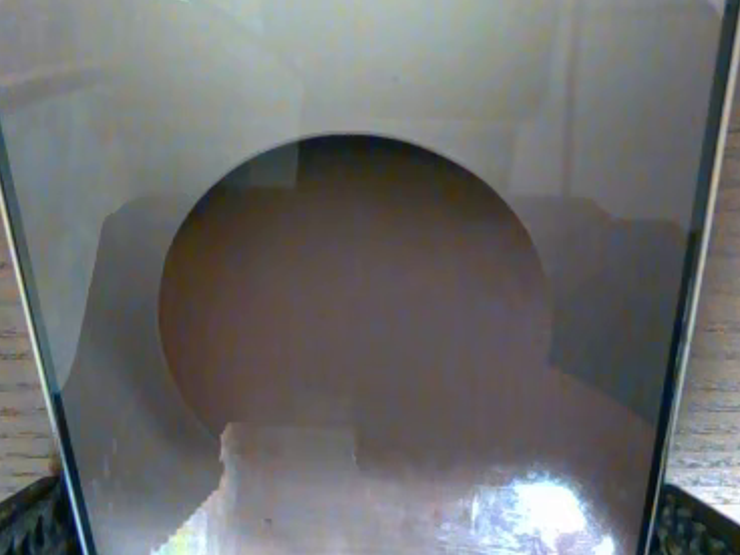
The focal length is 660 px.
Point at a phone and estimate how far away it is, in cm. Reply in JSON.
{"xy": [354, 131], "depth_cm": 6.8}
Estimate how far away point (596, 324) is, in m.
0.077
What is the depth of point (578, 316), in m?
0.077
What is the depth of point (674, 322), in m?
0.078
